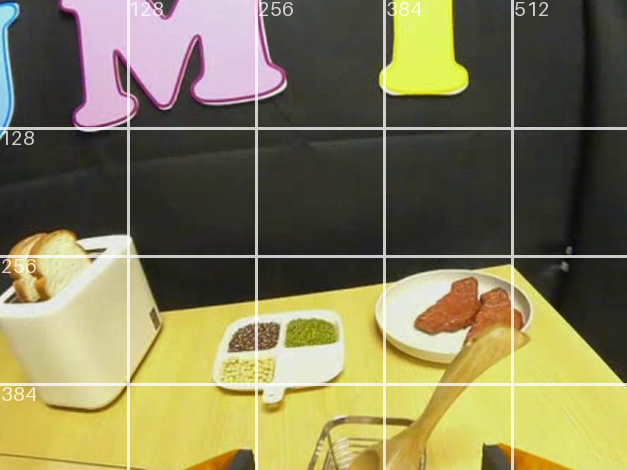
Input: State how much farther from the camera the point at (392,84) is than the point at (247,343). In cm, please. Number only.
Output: 15.6
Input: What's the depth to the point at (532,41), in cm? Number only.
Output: 71.6
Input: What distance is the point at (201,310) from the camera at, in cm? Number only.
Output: 67.6
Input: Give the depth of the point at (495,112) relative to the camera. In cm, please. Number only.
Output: 75.5
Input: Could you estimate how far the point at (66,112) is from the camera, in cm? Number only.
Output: 63.5
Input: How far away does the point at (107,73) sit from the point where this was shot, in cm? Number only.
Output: 62.6
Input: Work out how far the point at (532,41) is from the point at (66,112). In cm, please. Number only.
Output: 84.0
